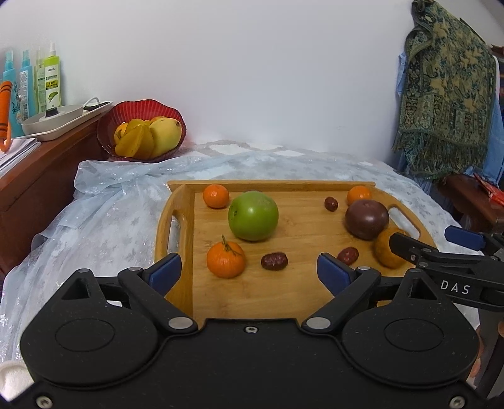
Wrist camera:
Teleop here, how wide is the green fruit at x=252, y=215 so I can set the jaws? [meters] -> approximately 0.058 m
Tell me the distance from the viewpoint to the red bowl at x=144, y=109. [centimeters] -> approximately 54.9 cm
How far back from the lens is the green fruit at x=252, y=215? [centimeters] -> approximately 25.7 cm
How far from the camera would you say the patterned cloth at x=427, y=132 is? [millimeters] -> approximately 563 mm
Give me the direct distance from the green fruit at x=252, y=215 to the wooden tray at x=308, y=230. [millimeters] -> approximately 101 mm
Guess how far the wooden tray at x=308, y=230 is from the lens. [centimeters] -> approximately 31.6 cm
